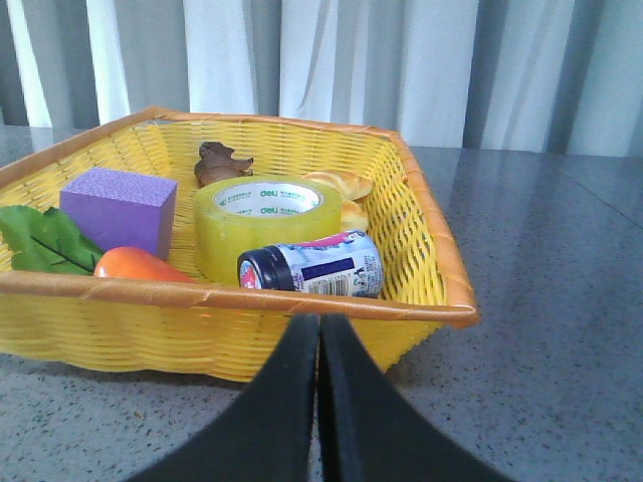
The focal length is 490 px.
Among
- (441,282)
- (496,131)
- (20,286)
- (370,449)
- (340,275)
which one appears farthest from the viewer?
(496,131)

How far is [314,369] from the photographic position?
0.09 metres

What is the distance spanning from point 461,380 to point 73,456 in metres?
0.20

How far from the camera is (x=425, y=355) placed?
11.83 inches

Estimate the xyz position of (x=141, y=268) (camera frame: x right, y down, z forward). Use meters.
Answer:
(-0.098, 0.022, 0.276)

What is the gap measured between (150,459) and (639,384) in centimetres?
26.9

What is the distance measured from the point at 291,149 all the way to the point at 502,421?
380mm

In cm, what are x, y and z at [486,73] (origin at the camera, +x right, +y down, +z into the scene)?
(24.4, -22.6, 72.2)

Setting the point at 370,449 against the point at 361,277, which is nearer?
the point at 370,449

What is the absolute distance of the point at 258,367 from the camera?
25.0 centimetres

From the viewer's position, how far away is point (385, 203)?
17.17 inches

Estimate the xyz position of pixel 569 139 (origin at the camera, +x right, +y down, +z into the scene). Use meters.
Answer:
(0.393, -0.142, 0.782)

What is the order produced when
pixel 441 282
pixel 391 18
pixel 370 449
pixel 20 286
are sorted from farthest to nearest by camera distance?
pixel 391 18 → pixel 441 282 → pixel 20 286 → pixel 370 449

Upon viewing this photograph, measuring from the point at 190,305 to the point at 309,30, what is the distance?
1.821ft

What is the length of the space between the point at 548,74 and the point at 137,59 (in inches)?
23.23

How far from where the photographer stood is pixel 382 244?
0.39 m

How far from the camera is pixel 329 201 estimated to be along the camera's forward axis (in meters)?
0.37

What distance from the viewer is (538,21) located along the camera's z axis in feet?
2.20

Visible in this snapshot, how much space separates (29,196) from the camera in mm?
335

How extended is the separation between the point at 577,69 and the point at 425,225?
22.53 inches

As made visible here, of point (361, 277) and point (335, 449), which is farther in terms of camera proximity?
point (361, 277)

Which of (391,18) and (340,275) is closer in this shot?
(340,275)

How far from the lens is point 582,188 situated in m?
0.61
